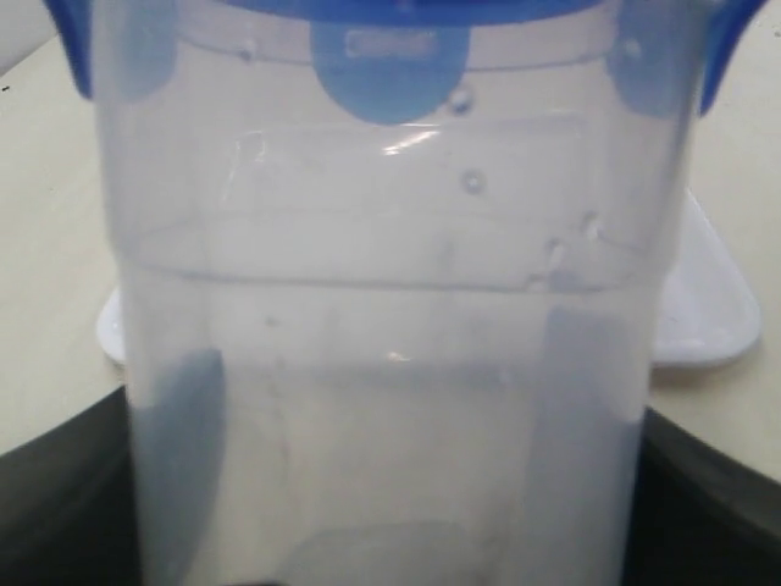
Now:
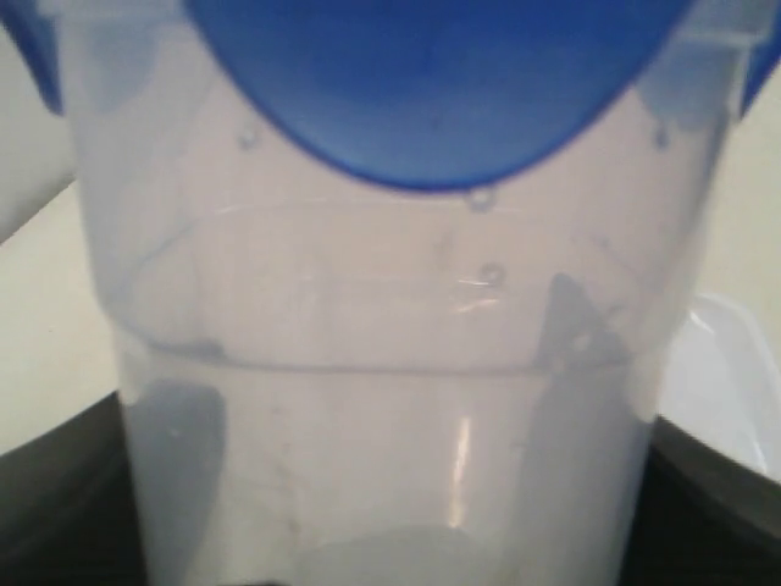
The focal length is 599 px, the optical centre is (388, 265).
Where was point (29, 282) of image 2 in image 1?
out of view
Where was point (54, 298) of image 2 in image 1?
out of view
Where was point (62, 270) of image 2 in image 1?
out of view
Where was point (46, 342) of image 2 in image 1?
out of view
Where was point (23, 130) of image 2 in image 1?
out of view
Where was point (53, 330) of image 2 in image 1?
out of view
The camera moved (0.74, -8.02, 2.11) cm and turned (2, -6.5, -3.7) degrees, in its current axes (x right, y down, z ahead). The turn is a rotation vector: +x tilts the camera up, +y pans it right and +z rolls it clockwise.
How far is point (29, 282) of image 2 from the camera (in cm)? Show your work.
In image 1: out of view, so can't triangulate
Depth ~ 40.3 cm
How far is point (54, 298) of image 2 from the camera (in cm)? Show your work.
In image 1: out of view, so can't triangulate
Depth ~ 38.6 cm
